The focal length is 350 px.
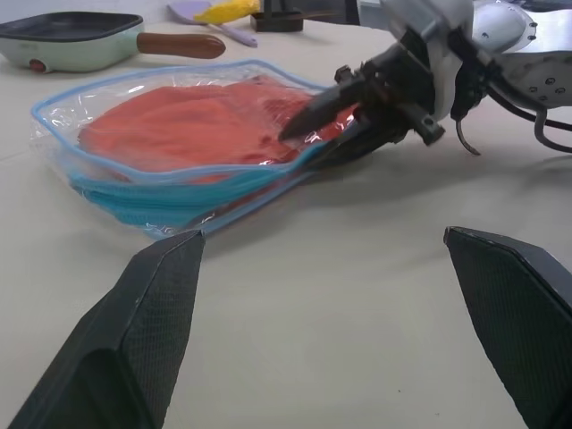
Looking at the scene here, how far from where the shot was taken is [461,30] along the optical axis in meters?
0.216

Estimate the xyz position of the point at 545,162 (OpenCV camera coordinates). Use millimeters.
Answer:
(222, -46, 298)

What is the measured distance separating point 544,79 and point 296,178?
0.196 metres

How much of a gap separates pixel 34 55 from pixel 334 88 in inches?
16.93

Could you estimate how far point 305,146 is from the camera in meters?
0.248

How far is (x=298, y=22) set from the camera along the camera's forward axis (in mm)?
690

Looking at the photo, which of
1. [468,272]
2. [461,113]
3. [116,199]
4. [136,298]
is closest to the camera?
[136,298]

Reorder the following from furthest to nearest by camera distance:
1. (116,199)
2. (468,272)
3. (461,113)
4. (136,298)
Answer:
(461,113) > (116,199) > (468,272) > (136,298)

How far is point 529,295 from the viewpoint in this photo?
0.219 ft

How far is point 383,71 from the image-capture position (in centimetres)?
23.0

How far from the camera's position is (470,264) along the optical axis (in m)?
0.088

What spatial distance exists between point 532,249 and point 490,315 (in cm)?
1.7

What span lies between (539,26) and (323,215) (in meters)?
0.207

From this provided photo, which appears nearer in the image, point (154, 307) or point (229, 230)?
point (154, 307)

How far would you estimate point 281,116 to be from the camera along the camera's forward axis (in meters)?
0.274

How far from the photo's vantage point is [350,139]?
0.250 metres

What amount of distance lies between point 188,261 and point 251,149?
164 millimetres

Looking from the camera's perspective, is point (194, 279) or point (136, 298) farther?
point (194, 279)

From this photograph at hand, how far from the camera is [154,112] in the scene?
10.24 inches

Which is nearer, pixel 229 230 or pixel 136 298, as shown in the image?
pixel 136 298

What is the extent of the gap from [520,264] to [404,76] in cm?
19.1

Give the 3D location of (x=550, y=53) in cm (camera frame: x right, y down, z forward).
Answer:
(18.1, -11.2, 23.8)

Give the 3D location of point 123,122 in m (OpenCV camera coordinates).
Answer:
(-0.116, -0.066, 0.249)
